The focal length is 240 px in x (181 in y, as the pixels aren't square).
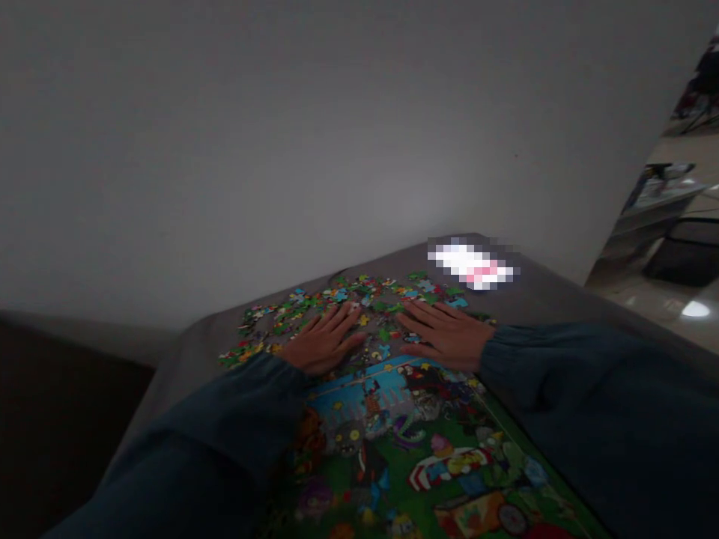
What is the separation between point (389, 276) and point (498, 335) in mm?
256

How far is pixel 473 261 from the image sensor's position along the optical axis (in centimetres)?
41.9

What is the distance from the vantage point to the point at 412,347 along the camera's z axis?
308mm

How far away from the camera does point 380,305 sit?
41.9 centimetres

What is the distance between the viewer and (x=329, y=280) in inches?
20.34

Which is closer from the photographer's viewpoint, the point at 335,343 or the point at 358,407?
the point at 358,407

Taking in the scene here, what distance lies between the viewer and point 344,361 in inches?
13.51

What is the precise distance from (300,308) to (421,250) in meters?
0.294

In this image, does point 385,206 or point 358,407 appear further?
point 385,206

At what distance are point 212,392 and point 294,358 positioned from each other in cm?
10.9

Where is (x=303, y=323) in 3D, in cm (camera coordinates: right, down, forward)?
(-10.1, 13.0, 43.6)

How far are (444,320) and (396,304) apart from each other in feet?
0.313

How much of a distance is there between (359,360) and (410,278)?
21.1cm

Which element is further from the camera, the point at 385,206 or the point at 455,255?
the point at 385,206

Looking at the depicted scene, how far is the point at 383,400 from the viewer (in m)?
0.282

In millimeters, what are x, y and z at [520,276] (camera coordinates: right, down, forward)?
(254, 15, 369)

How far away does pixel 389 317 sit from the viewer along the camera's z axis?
0.390 meters

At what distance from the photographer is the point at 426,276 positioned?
445mm

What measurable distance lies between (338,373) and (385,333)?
9.9cm

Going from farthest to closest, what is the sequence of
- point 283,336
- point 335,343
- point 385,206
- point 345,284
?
point 385,206
point 345,284
point 283,336
point 335,343

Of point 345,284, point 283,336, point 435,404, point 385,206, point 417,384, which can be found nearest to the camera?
point 435,404

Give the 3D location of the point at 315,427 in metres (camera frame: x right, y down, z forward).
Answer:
(-0.050, 0.243, 0.278)

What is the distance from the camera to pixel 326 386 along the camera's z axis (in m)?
0.322
